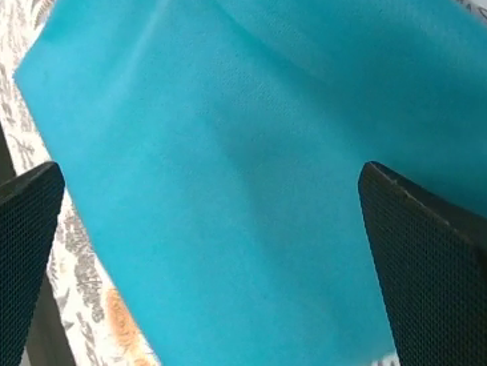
- Guess how far the teal fabric at (236, 49) is from the lens.
- 20 centimetres
